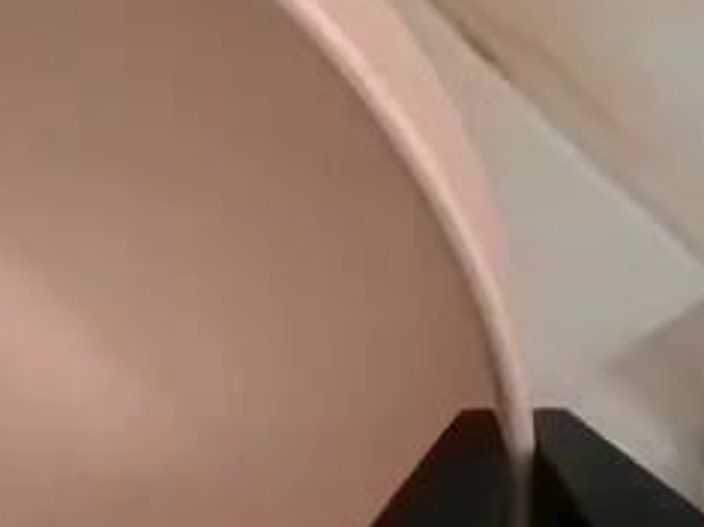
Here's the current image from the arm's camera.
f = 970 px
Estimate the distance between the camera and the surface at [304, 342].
134 mm
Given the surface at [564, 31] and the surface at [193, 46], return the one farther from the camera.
the surface at [564, 31]
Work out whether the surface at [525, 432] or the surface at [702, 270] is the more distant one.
the surface at [702, 270]
